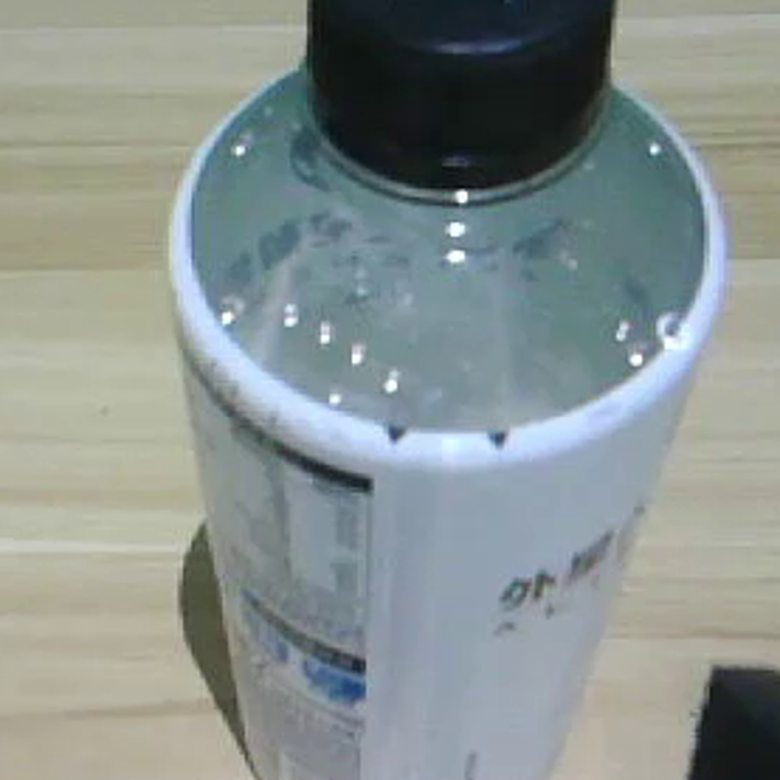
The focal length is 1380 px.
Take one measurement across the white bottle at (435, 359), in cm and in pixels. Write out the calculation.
True size ≈ 6.1 cm
Edge pixels: (169, 262), (669, 445)
Size in the image = √((669 − 169)² + (445 − 262)²) = 532 px
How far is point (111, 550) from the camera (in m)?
0.311
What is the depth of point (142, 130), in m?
0.381
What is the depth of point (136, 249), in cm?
35.8
